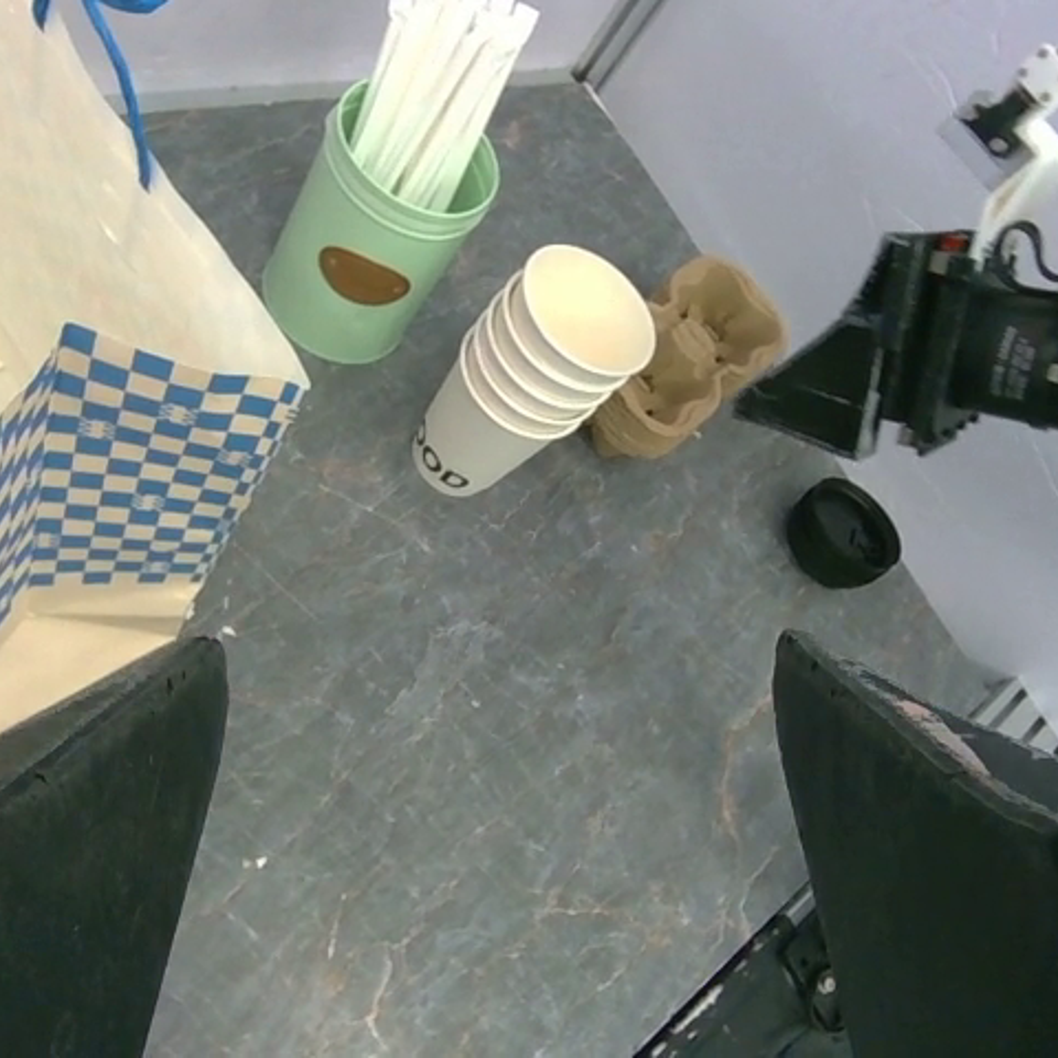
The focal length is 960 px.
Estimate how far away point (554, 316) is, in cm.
53.0
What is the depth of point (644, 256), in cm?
87.4
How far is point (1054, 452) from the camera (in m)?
0.787
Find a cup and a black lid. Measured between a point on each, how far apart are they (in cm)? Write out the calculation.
Cup: at (364, 252), depth ≈ 56.7 cm
Black lid: at (838, 527), depth ≈ 79.7 cm
Difference across the image ≈ 39.8 cm
Depth difference = 79.7 - 56.7 = 23.0 cm
Total distance = sqrt(difference across the image^2 + depth difference^2) = sqrt(39.8^2 + 23.0^2) = 46.0 cm
